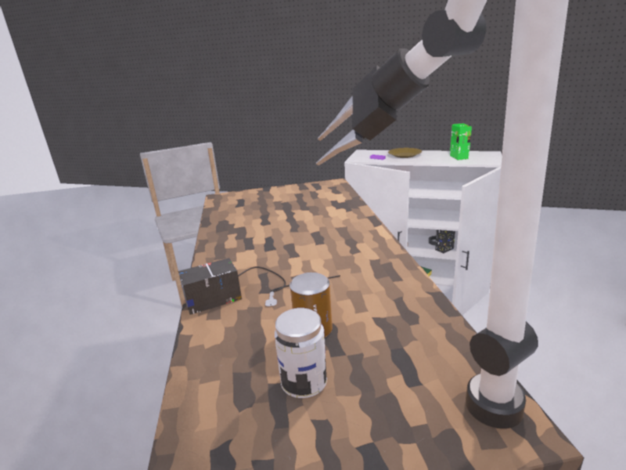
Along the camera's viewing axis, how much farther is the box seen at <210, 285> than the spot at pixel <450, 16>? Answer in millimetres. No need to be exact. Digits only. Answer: 328
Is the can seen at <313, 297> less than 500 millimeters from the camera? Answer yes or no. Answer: No
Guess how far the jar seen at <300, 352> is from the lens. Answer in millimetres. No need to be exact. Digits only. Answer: 603
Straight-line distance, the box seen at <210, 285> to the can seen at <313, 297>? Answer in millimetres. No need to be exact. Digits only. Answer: 262
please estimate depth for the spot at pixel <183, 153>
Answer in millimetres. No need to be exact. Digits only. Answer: 2470
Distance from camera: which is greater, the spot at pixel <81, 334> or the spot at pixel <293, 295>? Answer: spot at pixel <81, 334>
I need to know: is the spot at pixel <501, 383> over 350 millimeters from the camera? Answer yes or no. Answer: Yes
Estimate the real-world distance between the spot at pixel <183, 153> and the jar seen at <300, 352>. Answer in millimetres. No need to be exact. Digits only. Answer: 2124
